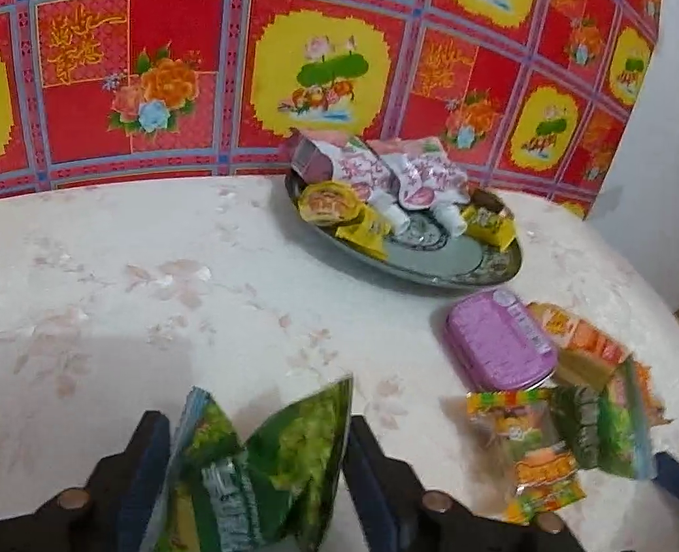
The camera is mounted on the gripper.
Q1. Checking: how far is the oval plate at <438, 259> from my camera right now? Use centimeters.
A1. Around 25.7 cm

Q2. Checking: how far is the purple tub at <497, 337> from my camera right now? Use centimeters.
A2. Around 18.9 cm

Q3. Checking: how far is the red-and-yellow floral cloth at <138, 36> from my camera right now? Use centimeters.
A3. Around 21.3 cm

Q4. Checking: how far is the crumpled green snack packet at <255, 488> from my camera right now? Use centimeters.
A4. Around 9.2 cm

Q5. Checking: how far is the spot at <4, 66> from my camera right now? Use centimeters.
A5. Around 17.4 cm

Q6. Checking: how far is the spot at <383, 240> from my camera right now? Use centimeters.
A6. Around 25.5 cm

